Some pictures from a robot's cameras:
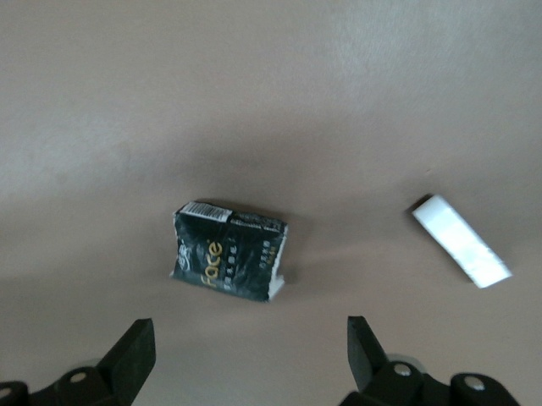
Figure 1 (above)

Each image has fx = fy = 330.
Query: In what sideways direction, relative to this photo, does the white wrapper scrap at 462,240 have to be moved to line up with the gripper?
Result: Left
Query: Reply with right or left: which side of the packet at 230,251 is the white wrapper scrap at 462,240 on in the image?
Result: Right
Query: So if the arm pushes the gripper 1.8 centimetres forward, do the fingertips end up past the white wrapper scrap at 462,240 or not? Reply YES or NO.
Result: NO
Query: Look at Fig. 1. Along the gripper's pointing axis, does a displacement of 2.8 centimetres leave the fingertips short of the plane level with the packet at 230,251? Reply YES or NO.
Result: YES
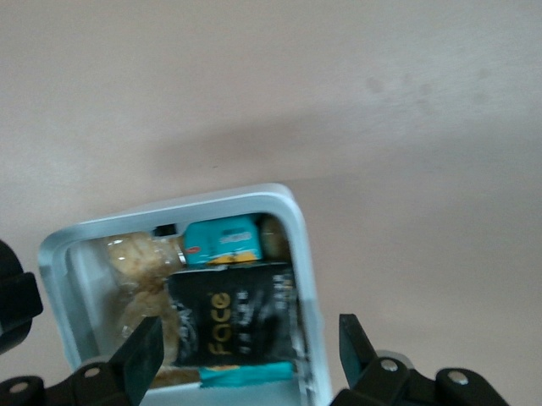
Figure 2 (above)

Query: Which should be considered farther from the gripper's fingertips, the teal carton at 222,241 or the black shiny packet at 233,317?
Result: The teal carton
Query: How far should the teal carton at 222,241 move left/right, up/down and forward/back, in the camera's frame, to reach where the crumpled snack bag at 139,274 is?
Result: 5.8 centimetres left / 2.4 centimetres down / 1.3 centimetres forward
